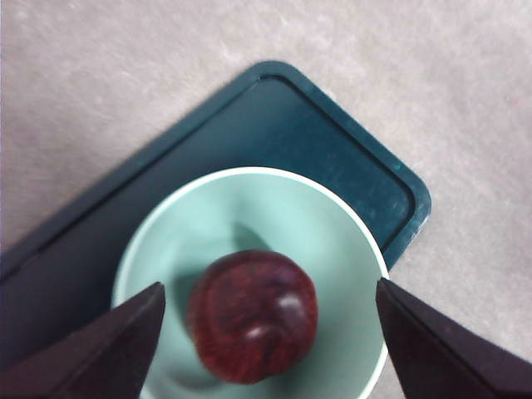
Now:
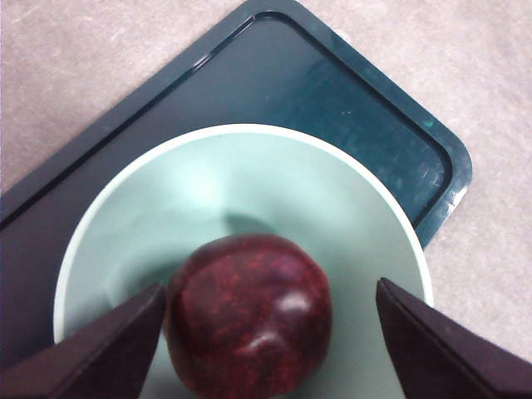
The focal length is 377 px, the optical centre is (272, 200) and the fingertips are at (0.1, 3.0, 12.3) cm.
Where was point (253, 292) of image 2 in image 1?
[261, 291]
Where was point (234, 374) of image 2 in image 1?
[246, 352]
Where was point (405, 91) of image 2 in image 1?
[378, 140]
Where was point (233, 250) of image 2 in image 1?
[245, 261]
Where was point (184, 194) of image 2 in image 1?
[202, 221]
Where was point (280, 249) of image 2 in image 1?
[279, 261]
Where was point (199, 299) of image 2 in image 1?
[220, 296]
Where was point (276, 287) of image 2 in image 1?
[277, 288]
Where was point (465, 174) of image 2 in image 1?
[426, 207]
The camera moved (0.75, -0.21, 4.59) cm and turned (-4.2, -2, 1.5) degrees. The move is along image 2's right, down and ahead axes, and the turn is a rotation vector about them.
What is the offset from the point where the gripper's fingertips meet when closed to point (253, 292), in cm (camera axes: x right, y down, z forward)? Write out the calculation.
Same point in image 1: (261, 291)
Lens distortion: small
With the camera's turn undone = (261, 291) rotated by (4.2, 2, -1.5) degrees = (276, 262)
Parallax in y = 262 - 292 = -30 px
Pixels from centre = 262 - 200 = 62 px
Depth = (focal length * move down - pixels from centre * move ahead) / parallax = (377 * (-0.21) - 62 * 4.59) / (-30) = (-79.17 - 284.58) / (-30) = -363.75 / (-30) = 12.1 cm
Right of the camera = (x - centre x) * depth / focal length = (253 - 272) * 12.1 / 377 = -0.6 cm
Down from the camera = (y - centre y) * depth / focal length = (292 - 200) * 12.1 / 377 = 3.0 cm
Offset = (right, down, depth) - fingertips = (-0.6, 3.0, 12.1) - (0.1, 3.0, 12.3) = (-0.7, 0.0, -0.2) cm
Between the fingers? yes
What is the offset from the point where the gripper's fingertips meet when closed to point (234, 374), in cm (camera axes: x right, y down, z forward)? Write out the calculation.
Same point in image 1: (246, 352)
Lens distortion: small
With the camera's turn undone = (246, 352) rotated by (4.2, 2, -1.5) degrees = (263, 321)
Parallax in y = 321 - 374 = -53 px
Pixels from centre = 321 - 200 = 121 px
Depth = (focal length * move down - pixels from centre * move ahead) / parallax = (377 * (-0.21) - 121 * 4.59) / (-53) = (-79.17 - 555.39) / (-53) = -634.56 / (-53) = 12.0 cm
Right of the camera = (x - centre x) * depth / focal length = (234 - 272) * 12.0 / 377 = -1.2 cm
Down from the camera = (y - centre y) * depth / focal length = (374 - 200) * 12.0 / 377 = 5.5 cm
Offset = (right, down, depth) - fingertips = (-1.2, 5.5, 12.0) - (0.1, 3.0, 12.3) = (-1.3, 2.5, -0.3) cm
Between the fingers? no
